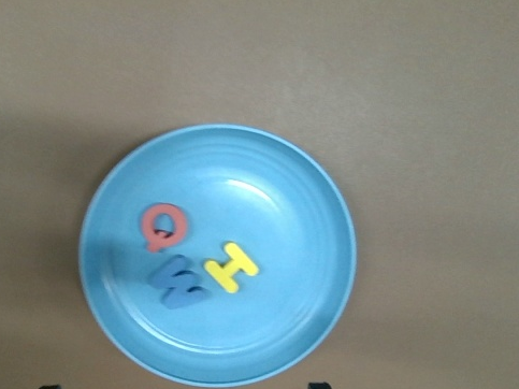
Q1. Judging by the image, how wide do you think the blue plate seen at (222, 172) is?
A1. ~19.8 cm.

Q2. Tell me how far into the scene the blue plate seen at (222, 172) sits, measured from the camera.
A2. ~30.1 cm.

